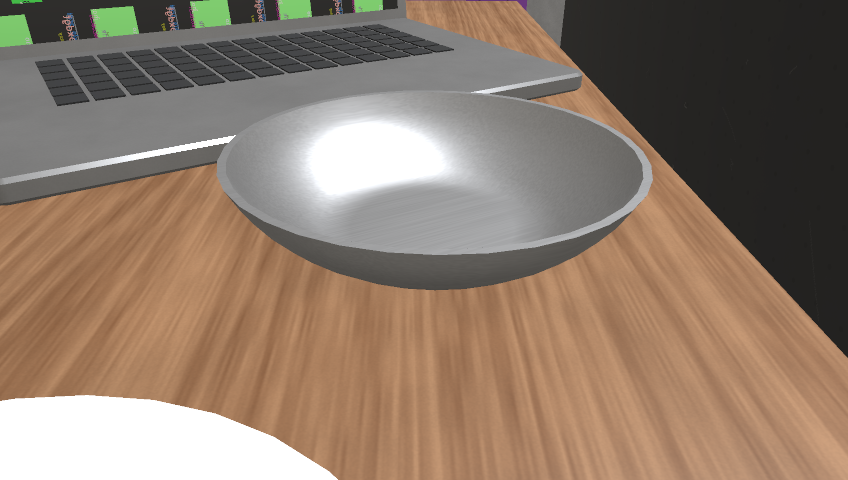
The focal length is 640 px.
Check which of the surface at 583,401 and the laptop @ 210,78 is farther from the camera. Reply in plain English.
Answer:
Farther: the laptop @ 210,78
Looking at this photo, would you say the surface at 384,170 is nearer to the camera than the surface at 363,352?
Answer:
nope
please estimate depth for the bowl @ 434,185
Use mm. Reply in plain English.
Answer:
The camera is 278 mm from the bowl @ 434,185.
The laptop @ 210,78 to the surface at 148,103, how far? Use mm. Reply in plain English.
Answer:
About 53 mm apart.
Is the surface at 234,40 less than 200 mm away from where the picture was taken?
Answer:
nope
